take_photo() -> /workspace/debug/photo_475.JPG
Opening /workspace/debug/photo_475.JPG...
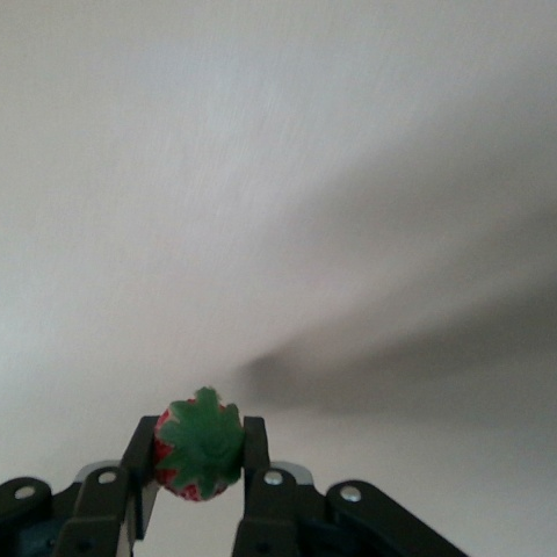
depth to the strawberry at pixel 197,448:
13.7 centimeters
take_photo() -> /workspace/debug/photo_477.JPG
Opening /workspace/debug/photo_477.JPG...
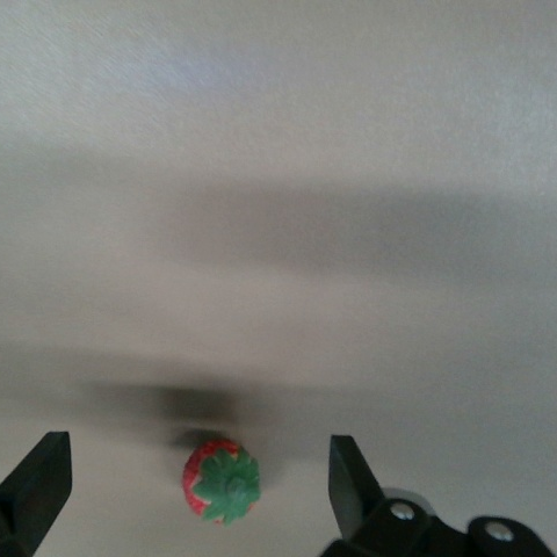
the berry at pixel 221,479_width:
3.1 centimeters
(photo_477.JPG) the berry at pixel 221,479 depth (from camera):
17.4 centimeters
